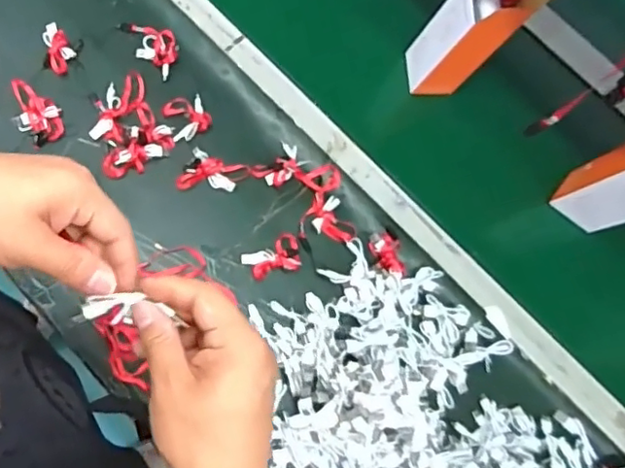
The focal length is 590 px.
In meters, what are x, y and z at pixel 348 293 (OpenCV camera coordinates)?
(0.039, 0.074, 0.750)

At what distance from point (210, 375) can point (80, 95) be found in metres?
0.546

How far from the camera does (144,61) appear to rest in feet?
2.511

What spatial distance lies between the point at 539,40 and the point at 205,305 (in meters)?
0.715

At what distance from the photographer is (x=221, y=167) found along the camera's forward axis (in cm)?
74.7

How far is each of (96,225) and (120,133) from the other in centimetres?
42.5

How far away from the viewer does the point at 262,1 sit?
110.6 centimetres

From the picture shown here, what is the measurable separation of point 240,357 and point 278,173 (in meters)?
0.463

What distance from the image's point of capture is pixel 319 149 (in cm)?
79.3

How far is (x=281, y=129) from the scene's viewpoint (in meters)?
0.784

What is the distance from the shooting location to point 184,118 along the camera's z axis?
0.753m

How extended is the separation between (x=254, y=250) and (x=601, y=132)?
0.477m

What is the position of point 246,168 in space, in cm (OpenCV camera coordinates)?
(-8.9, -8.6, 76.3)

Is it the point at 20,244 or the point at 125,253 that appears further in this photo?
the point at 125,253

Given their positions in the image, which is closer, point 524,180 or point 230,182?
point 230,182

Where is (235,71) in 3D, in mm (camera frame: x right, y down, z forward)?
(-107, -221, 790)

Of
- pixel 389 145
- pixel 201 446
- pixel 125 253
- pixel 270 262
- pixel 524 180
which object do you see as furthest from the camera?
pixel 389 145

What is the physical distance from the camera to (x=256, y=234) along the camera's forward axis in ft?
2.468

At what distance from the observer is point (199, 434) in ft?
1.020

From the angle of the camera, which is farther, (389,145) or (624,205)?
(389,145)

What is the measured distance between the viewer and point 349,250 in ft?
2.514

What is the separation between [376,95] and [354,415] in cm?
61.2

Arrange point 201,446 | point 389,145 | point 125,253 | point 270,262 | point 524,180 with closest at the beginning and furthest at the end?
point 201,446 → point 125,253 → point 270,262 → point 524,180 → point 389,145
